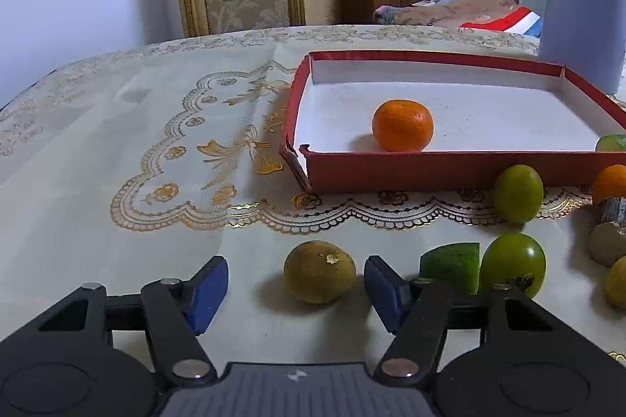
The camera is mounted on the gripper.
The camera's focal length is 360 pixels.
Please compare the cream tablecloth at (62,157) and the shallow red box at (466,169) and say which is nearer to the camera. the shallow red box
Measure the width of the dull yellow-green citrus fruit at (320,271) from the image. around 1.2 inches
From where this photo was taken, how far away is the orange mandarin at (403,125)? around 9.1 inches
Range to the dull yellow-green citrus fruit at (320,271)? around 5.7 inches
